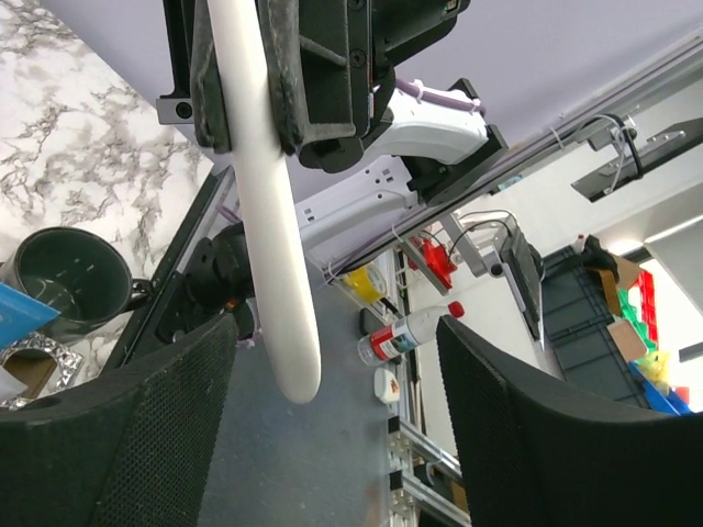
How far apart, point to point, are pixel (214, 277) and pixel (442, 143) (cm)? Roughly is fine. Roughly 33 cm.
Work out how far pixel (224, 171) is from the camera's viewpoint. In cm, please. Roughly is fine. I'd estimate 81 cm.
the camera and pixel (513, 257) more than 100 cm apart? no
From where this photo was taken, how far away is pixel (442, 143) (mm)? The camera is 410 mm from pixel (442, 143).
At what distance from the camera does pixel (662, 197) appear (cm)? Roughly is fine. It's about 249 cm away.
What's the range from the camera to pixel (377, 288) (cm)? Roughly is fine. Estimated at 103 cm.
